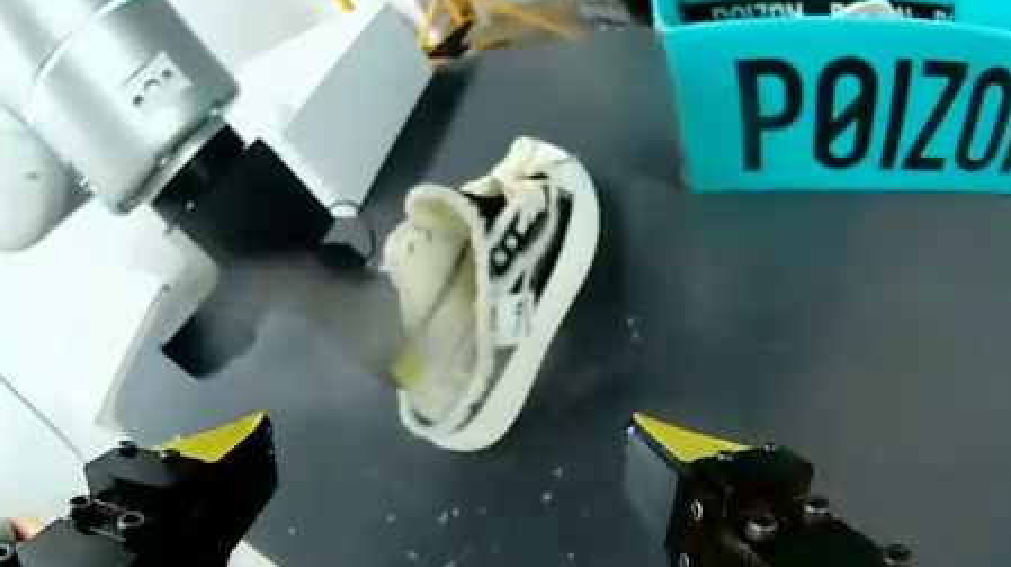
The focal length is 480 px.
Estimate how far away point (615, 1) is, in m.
1.453
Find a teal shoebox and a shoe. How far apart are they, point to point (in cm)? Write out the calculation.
Teal shoebox: pixel (757, 7), depth ≈ 40.9 cm
Shoe: pixel (487, 259), depth ≈ 29.1 cm
Difference in the image plane ≈ 43.8 cm
Depth difference = 40.9 - 29.1 = 11.8 cm
Total distance = √(difference in the image plane² + depth difference²) = √(43.8² + 11.8²) = 45.4 cm
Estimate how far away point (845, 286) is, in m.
0.248
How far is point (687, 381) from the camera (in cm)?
27.7
